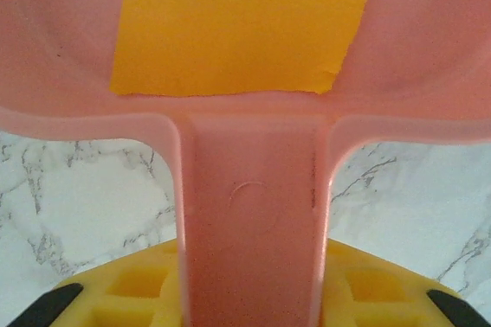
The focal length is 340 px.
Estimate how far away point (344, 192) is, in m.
0.128
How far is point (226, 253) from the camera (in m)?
0.061
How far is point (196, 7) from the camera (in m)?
0.086
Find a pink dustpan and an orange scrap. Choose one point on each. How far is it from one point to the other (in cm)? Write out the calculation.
Pink dustpan: pixel (251, 227), depth ≈ 6.0 cm
Orange scrap: pixel (240, 13), depth ≈ 8.6 cm
Gap across the image ≈ 4.8 cm
Depth gap = 8.6 − 6.0 = 2.6 cm
Distance = √(gap across the image² + depth gap²) = √(4.8² + 2.6²) = 5.5 cm
